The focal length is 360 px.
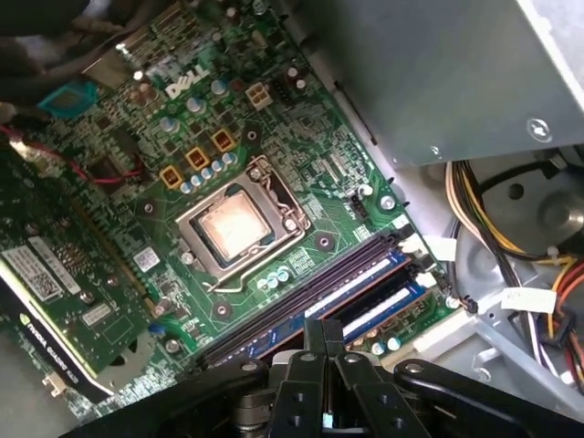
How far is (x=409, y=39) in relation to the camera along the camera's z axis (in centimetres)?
10.9

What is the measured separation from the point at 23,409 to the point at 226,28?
0.247 meters

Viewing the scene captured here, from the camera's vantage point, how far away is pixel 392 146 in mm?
190

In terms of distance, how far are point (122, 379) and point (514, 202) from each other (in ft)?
0.778

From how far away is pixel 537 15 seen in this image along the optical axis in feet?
0.213

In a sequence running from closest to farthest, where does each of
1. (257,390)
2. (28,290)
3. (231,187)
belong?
1. (257,390)
2. (28,290)
3. (231,187)

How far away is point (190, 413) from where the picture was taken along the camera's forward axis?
0.086m

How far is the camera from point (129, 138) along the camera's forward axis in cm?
20.6

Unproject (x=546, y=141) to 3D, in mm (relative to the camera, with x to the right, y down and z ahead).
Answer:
(58, -19, 82)

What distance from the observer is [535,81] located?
74 mm

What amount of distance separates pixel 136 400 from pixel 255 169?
6.46 inches

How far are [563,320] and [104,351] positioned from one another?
0.242m

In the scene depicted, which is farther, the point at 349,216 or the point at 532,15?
the point at 349,216

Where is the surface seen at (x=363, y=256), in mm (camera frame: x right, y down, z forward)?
(41, 20, 208)

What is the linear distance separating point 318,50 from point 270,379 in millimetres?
176

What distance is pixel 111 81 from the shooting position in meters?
0.203

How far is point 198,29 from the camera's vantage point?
0.662 feet

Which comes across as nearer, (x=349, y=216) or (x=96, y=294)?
(x=96, y=294)

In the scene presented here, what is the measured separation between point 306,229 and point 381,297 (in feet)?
0.187

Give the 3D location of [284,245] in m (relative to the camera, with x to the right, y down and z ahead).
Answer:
(-0.005, 0.014, 0.213)

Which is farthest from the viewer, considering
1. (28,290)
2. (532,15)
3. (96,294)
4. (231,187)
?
(231,187)

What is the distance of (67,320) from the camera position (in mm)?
153

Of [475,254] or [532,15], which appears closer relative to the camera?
[532,15]
